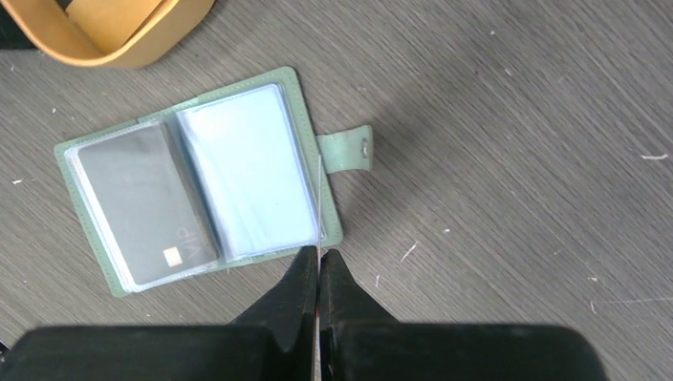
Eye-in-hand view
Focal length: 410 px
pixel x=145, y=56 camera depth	21.8cm
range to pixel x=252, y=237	24.5cm
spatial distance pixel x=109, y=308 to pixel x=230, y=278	9.4cm
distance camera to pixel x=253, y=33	22.9cm
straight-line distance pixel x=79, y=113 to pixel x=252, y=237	13.1cm
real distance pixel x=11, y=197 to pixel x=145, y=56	14.6cm
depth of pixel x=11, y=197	26.7cm
